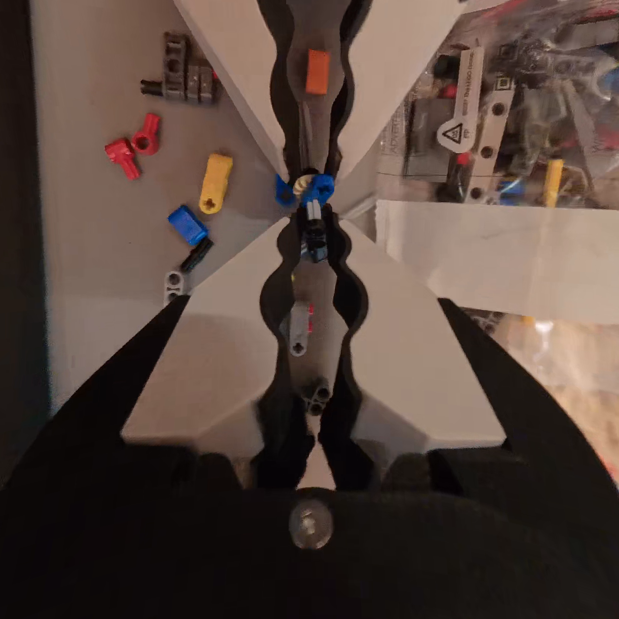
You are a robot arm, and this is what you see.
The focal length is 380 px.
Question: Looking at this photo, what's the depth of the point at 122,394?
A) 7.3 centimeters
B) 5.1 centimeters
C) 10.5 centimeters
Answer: A) 7.3 centimeters

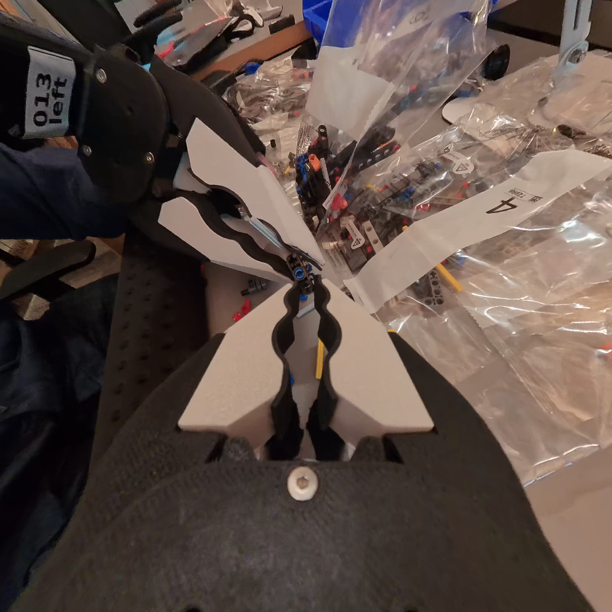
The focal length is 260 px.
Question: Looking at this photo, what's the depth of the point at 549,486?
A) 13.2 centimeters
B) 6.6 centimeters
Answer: A) 13.2 centimeters

